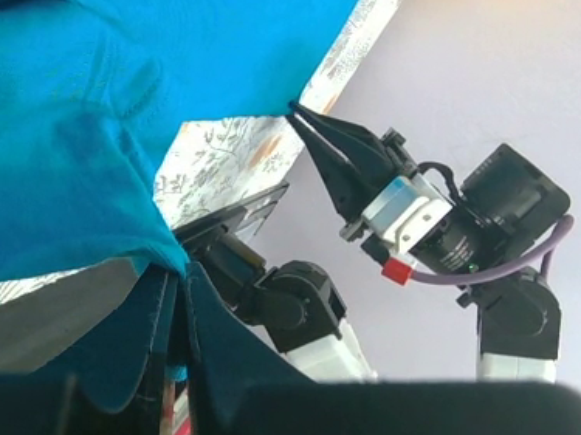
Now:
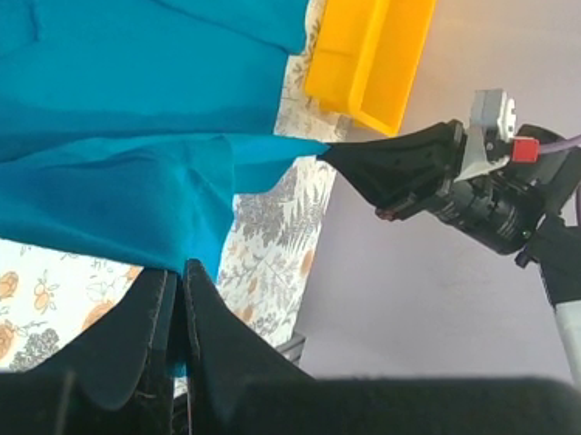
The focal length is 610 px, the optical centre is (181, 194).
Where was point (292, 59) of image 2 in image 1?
out of view
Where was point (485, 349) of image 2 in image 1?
hidden
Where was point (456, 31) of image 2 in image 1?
out of view
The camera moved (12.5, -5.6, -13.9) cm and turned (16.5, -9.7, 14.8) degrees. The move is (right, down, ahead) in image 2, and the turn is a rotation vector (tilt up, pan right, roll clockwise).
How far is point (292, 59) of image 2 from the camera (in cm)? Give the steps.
In image 1: out of view, so can't triangulate
Depth by eye ≈ 65.2 cm
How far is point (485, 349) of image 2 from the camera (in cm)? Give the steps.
In image 1: hidden, so can't triangulate
Depth by eye ≈ 81.4 cm
